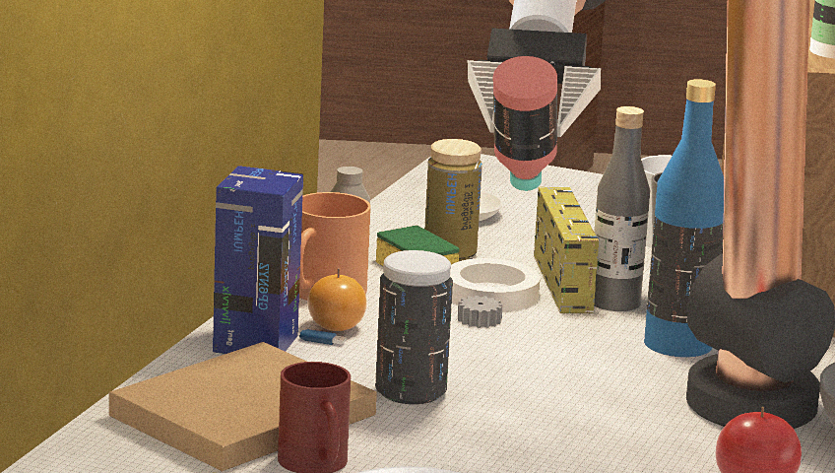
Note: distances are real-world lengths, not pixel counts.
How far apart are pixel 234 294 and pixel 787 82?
2.075 ft

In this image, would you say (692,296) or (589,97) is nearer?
(589,97)

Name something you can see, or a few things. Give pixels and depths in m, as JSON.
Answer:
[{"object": "box", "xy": [221, 406], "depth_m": 2.495}, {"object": "gear", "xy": [480, 311], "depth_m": 2.791}]

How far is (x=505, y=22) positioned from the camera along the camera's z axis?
20.163 feet

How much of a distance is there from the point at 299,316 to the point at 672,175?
1.468 feet

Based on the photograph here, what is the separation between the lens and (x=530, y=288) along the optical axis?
2858 millimetres

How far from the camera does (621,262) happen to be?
2846 millimetres

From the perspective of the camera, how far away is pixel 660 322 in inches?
107.98

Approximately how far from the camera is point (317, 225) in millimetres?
2817

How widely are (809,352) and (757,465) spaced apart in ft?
0.730

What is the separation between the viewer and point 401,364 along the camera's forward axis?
8.431 ft

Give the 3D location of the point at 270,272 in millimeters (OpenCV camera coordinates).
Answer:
(-156, 38, 2648)

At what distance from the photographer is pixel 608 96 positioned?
620.6 centimetres

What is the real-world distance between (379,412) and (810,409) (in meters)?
0.445

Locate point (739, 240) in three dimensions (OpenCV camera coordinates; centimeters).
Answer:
(32.5, 0.4, 252.7)

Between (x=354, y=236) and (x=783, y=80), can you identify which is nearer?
(x=783, y=80)

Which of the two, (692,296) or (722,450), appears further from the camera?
(692,296)

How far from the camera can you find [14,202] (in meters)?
2.712
